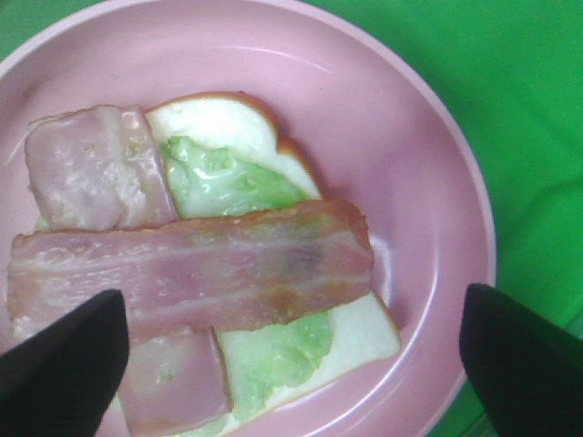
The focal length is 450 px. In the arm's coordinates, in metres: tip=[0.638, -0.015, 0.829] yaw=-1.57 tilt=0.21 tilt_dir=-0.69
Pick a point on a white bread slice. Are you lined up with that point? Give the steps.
White bread slice: pixel (229, 119)
Spot straight below the gripper: (270, 258)
Gap right in the image ≈ -0.015 m
Gap up in the image ≈ 0.051 m
Image right, in the arm's axes = (cos(yaw), sin(yaw)) = (cos(-1.57), sin(-1.57)) = (0.001, -1.000)
Image up, in the arm's axes = (-sin(yaw), cos(yaw)) = (1.000, 0.001)
Move = gap right × image right + gap up × image up = -0.015 × (0.001, -1.000) + 0.051 × (1.000, 0.001) = (0.051, 0.015) m
Target = tip + move = (0.638, -0.015) + (0.051, 0.015) = (0.689, 0.000) m
Length of the move = √(0.051² + 0.015²) = 0.053 m
Lined up (within 0.02 m)? 0.053 ≥ 0.02, so no
